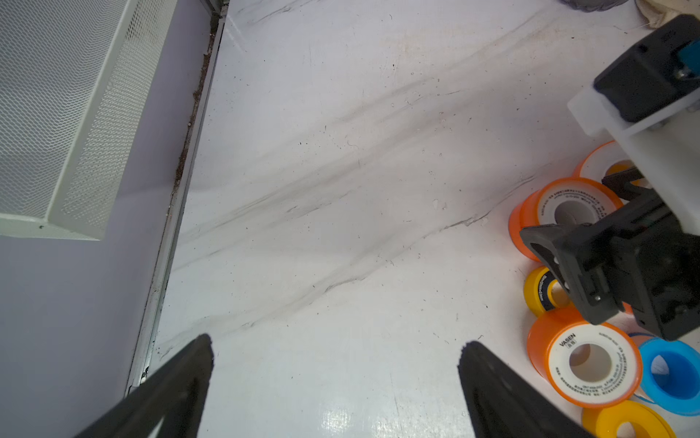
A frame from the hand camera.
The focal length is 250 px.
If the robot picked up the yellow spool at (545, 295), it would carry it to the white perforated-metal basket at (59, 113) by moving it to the left in the frame.
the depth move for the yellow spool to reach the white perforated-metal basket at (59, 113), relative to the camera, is closer
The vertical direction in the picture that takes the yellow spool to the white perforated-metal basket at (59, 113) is up.
